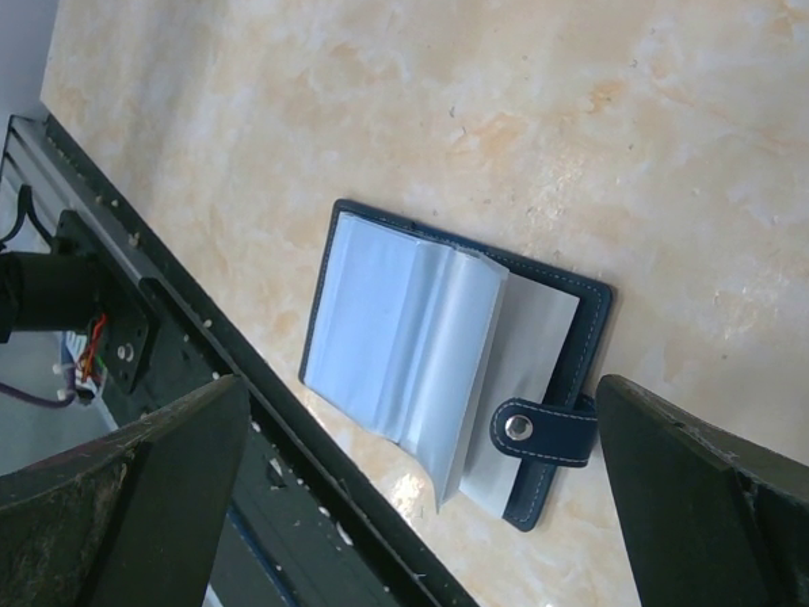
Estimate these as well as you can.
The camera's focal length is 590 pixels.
(1) Which way, and how far, should the hand shift sideways to be centered on the card holder at (553, 447) in m?
Solution: 0.045 m to the right.
(2) Approach-axis distance from fingertips to the card holder at (553, 447), please. Give it in m.
Solution: 0.015 m.
